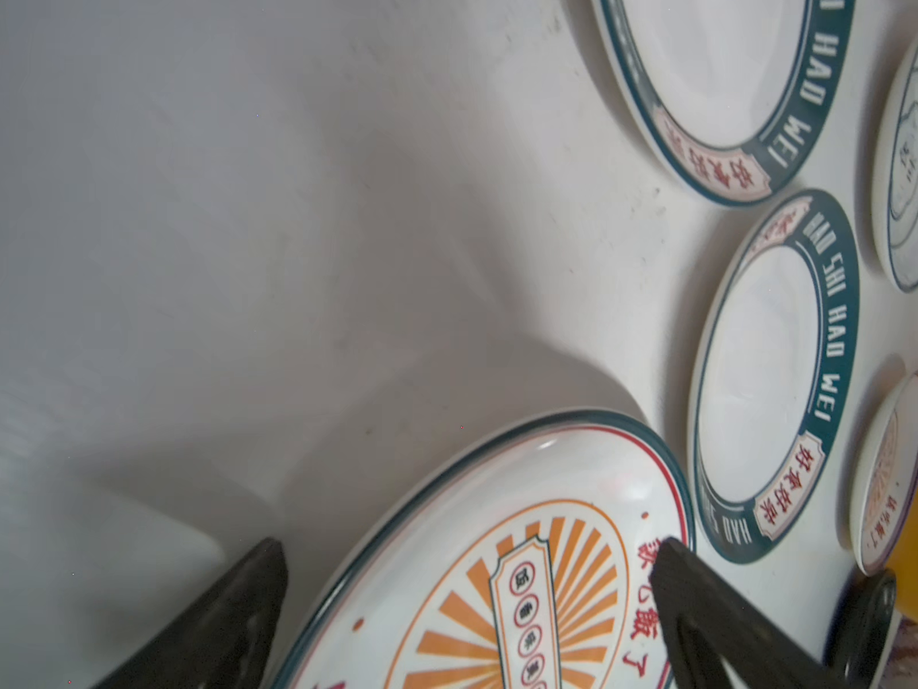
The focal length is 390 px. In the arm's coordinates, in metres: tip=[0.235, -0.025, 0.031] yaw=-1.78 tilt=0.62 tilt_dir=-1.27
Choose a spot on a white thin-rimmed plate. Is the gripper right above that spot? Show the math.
White thin-rimmed plate: pixel (493, 589)
Where the gripper would land: (429, 520)
Offset right in the image ≈ 0.022 m
Offset up in the image ≈ -0.032 m
Image right, in the arm's axes = (cos(yaw), sin(yaw)) = (cos(-1.78), sin(-1.78)) = (-0.208, -0.978)
Image up, in the arm's axes = (-sin(yaw), cos(yaw)) = (0.978, -0.208)
Move = offset right × image right + offset up × image up = 0.022 × (-0.208, -0.978) + (-0.032) × (0.978, -0.208) = (-0.036, -0.015) m
Target = tip + move = (0.235, -0.025) + (-0.036, -0.015) = (0.199, -0.040) m
Distance to move = √((-0.036)² + (-0.015)²) = 0.039 m
Lined up (within 0.02 m)? 0.039 ≥ 0.02, so no
